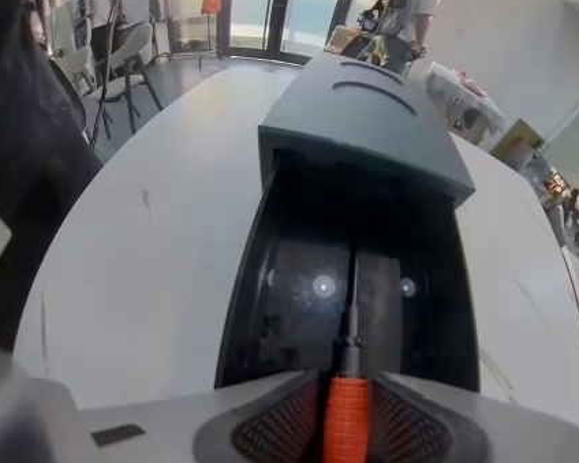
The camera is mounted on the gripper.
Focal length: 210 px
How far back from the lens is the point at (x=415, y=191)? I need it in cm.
13.7
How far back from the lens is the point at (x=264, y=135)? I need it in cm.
13.8
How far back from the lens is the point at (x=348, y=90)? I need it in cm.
17.9
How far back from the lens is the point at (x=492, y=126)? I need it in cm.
97.0
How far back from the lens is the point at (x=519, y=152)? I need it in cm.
174.2
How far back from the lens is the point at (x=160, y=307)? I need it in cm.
14.5
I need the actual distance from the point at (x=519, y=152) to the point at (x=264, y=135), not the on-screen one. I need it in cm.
375.0
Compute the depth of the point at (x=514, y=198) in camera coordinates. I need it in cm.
23.1
